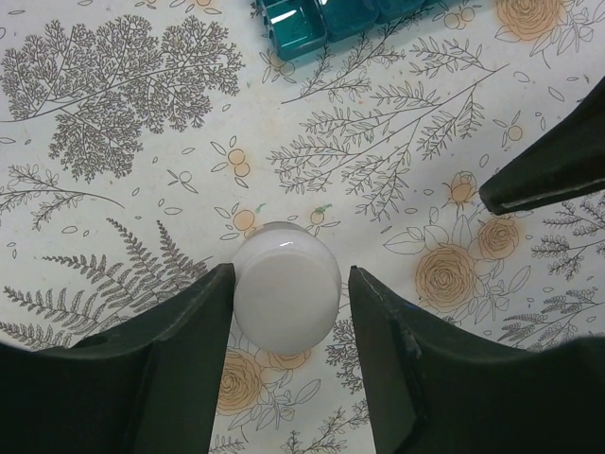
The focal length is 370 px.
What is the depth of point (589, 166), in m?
0.072
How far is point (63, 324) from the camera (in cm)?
21.4
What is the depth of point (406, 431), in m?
0.072
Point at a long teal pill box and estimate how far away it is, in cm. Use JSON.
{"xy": [301, 26], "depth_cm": 19.6}
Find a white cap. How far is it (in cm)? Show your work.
Position in the image: (288, 284)
Opposite edges: (235, 288), (340, 288)
Size in the image = 340 - 235 = 105 px
Physical size ≈ 3.9 cm
Depth = focal length × physical size / size in the image = 370 × 3.9 / 105 = 13.7 cm
